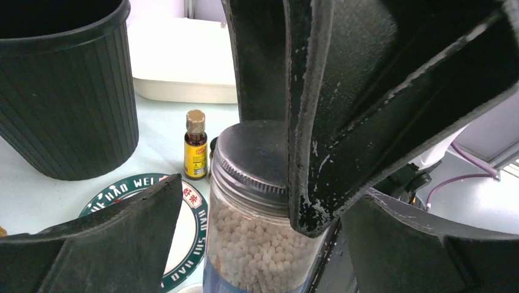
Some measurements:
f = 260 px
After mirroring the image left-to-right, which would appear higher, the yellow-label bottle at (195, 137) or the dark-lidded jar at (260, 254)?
the yellow-label bottle

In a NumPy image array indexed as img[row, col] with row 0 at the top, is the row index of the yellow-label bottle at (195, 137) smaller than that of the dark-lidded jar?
yes

